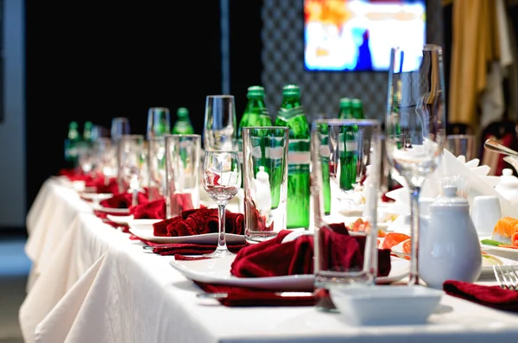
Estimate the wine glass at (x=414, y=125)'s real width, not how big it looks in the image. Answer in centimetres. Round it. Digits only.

6

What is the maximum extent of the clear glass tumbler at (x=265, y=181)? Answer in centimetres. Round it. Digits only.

15

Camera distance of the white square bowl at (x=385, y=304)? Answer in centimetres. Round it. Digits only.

103

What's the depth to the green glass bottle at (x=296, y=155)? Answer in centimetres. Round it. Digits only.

176

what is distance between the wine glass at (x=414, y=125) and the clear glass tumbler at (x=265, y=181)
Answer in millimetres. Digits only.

379

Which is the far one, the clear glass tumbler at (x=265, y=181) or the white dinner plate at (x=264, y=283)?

clear glass tumbler

